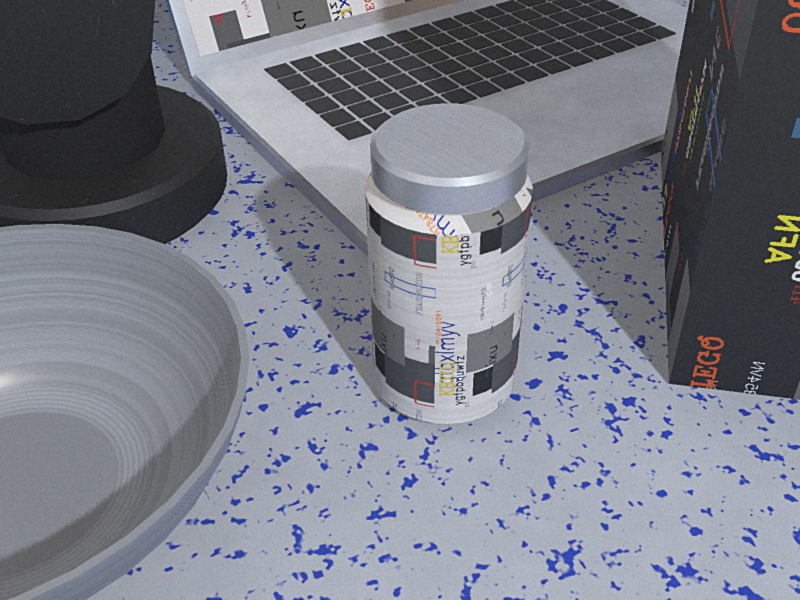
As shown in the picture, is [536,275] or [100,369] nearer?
[100,369]

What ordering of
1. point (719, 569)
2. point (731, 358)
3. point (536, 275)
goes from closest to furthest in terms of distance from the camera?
point (719, 569), point (731, 358), point (536, 275)

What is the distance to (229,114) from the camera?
58.2 centimetres

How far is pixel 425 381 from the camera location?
1.215ft

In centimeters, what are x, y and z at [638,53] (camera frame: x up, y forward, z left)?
(16.5, 63.4, -16.0)

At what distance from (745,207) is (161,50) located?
18.37 inches

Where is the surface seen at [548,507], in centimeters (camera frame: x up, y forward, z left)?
(-7.9, 35.8, -5.6)

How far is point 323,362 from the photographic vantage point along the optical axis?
421mm

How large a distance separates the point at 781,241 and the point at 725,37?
8.0 cm

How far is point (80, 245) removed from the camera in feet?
1.321

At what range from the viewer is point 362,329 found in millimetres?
438

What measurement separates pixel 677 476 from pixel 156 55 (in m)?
0.477

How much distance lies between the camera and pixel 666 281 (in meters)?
0.456

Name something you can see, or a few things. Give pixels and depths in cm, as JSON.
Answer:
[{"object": "jar", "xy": [447, 259], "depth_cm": 33.1}]

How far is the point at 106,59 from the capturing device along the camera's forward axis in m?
0.423

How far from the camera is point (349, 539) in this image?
0.348 meters

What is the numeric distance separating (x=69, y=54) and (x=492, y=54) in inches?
11.98

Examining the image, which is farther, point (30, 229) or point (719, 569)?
point (30, 229)
